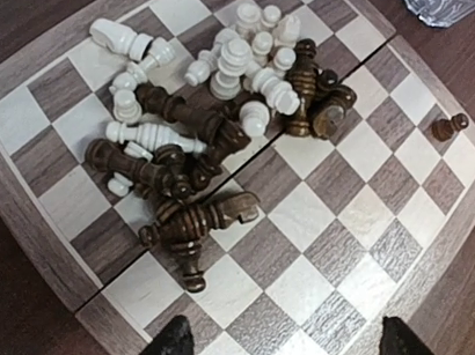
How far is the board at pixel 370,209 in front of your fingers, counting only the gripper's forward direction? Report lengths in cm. About 13.3 cm.
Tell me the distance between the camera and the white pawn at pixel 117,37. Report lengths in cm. About 20.4 cm.
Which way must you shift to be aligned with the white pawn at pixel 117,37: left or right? Left.
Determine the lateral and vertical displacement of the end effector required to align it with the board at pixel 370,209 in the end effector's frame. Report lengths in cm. 5.1 cm right, then 5.2 cm down.
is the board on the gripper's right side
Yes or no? Yes.
